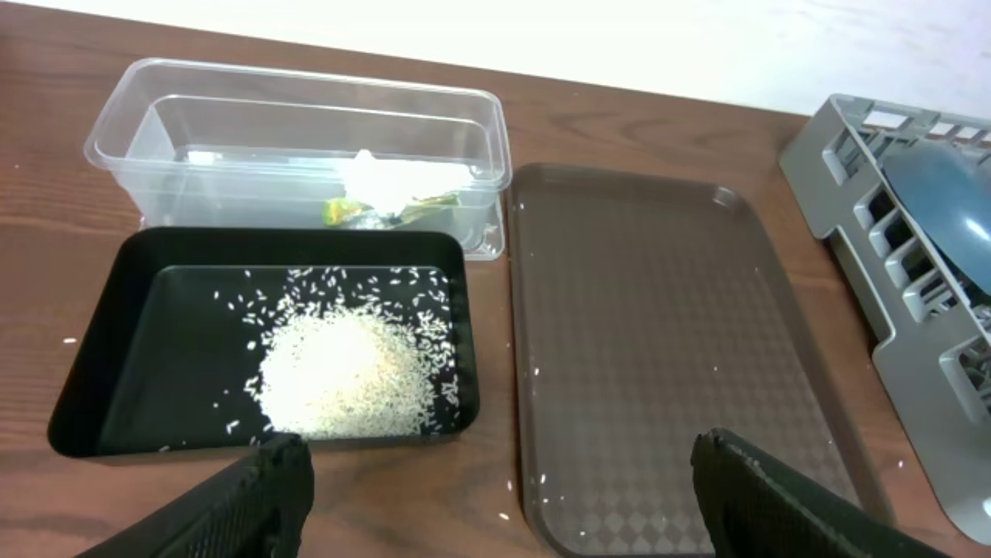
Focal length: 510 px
Which side would I find the black tray near (163,357) on relative to my fingers, left or right?
1: right
2: left
Answer: 2
What's the remaining forward stroke to the black tray near (163,357)?
1: 5.3 cm
2: 11.4 cm
3: 24.6 cm
4: 53.3 cm
Answer: 3
In which lateral direction, left or right, does the brown serving tray near (666,347) sit relative to the gripper?
1: left
2: right
Answer: 2
